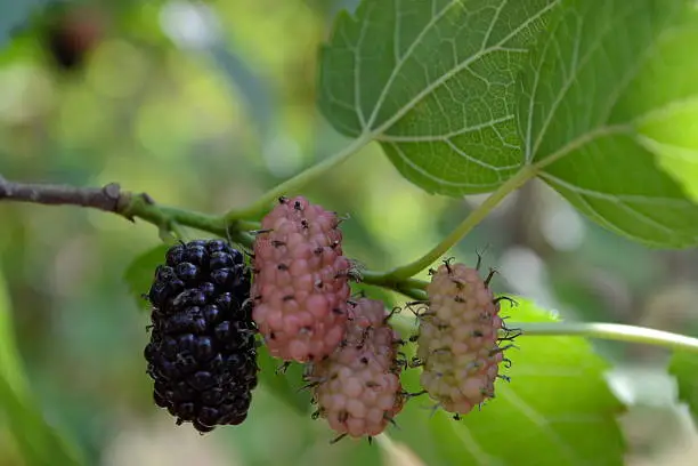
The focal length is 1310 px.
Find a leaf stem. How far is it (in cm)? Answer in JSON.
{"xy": [459, 229], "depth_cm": 17.2}
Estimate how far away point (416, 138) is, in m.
0.195
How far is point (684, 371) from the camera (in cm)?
19.4
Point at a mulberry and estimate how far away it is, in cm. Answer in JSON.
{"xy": [202, 336], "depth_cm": 16.6}
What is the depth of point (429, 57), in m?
0.189
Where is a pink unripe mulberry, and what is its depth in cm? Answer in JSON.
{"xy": [300, 281], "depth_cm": 16.1}
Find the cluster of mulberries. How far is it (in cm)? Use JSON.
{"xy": [309, 330], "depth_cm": 16.0}
